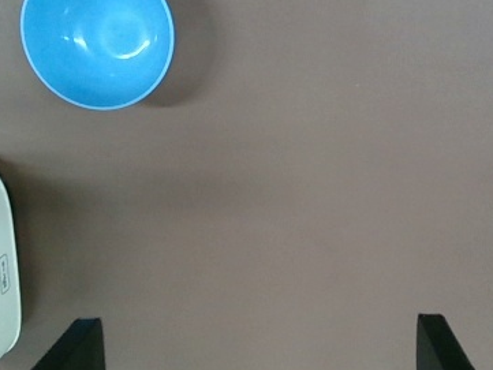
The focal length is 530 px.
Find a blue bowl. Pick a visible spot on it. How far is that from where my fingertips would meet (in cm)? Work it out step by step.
Where the fingertips would meet: pixel (263, 326), depth: about 16.4 cm
Blue bowl: pixel (96, 18), depth: about 49.7 cm
Forward = object depth - fingertip depth = 49.7 - 16.4 = 33.3 cm
Right of the fingertips: about -17.8 cm
Down from the fingertips: about -16.4 cm
Straight-line distance = sqrt(forward^2 + right^2 + down^2) = sqrt(33.3^2 + (-17.8)^2 + (-16.4)^2) = 41.2 cm
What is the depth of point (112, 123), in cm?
53.1
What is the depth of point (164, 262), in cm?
56.3
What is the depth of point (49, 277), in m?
0.571
